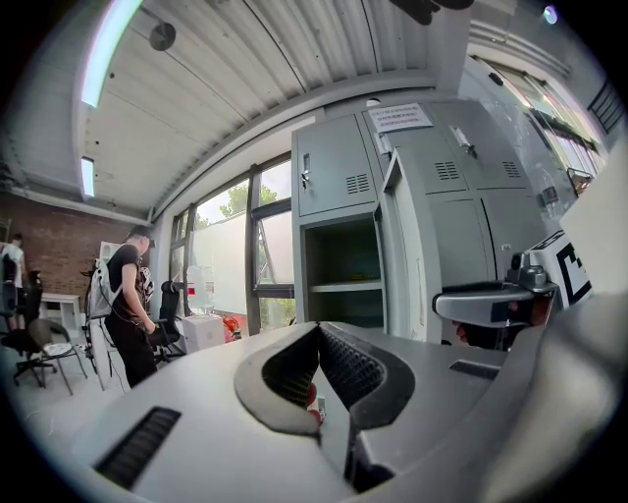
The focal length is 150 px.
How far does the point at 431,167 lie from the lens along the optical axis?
34.6 centimetres

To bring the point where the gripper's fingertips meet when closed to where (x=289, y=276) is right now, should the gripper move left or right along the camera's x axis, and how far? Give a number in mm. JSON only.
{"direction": "left", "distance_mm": 259}

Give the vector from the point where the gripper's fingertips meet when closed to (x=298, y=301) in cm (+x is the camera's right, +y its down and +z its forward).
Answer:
(-6.0, 10.7, 34.8)

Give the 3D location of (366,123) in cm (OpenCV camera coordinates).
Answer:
(19.4, -48.3, 44.1)

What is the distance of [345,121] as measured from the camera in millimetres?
474

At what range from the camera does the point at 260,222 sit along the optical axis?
5.197 feet

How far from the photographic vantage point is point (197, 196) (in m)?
2.099

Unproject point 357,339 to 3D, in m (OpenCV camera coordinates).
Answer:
(0.025, 0.052, 0.077)

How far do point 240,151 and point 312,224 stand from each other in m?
1.632

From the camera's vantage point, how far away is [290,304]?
1369 mm

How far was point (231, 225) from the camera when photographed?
70.35 inches

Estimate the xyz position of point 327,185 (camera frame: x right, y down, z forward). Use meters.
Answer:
(0.041, -0.220, 0.471)

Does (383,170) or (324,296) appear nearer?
(383,170)

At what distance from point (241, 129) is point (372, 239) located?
1.832m

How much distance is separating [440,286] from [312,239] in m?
0.461

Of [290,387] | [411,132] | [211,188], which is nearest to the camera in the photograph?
[290,387]

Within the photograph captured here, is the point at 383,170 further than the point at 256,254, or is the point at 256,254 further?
the point at 256,254

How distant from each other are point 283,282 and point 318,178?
1.194m

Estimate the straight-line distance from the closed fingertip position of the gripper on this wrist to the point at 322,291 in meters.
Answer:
0.373

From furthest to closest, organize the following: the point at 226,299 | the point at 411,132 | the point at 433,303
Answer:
the point at 226,299
the point at 411,132
the point at 433,303

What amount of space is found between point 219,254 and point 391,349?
2216 millimetres

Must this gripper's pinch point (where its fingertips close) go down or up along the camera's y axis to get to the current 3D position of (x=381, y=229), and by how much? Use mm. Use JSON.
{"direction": "up", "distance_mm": 113}

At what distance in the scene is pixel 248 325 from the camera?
1337 mm

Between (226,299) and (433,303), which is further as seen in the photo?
(226,299)

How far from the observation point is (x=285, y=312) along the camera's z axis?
1.399 metres

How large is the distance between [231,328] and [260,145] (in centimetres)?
205.7

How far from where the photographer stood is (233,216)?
179.5 centimetres
